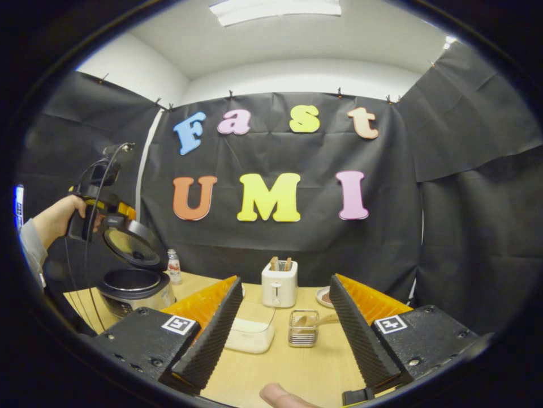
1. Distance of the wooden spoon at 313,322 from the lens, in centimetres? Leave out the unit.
33.6
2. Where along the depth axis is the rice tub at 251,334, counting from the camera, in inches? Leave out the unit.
11.7
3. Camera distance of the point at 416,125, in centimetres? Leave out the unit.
80.3
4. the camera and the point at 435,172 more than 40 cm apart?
Yes.
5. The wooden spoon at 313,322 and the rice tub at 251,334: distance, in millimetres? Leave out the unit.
147
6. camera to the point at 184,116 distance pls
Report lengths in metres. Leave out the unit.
1.120
